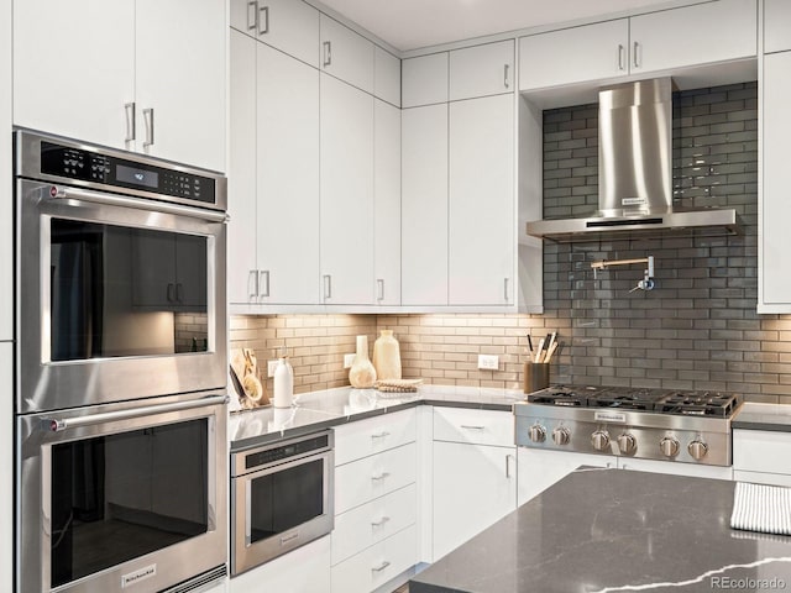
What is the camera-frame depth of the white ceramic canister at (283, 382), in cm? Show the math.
Edges: (283, 356), (283, 408)
Actual span across the view ~ 24.7 cm
Span in the image = 408 - 356 = 52 px
Focal length ~ 760 px
Distance from the camera = focal length * actual span / span in the image = 760 * 24.7 / 52 = 361.0 cm
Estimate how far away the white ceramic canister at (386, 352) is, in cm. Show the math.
Edges: (383, 329), (388, 381)
Actual span across the view ~ 31.3 cm
Span in the image = sqrt((388 - 383)**2 + (381 - 329)**2) = 52 px
Distance from the camera = focal length * actual span / span in the image = 760 * 31.3 / 52 = 457.5 cm
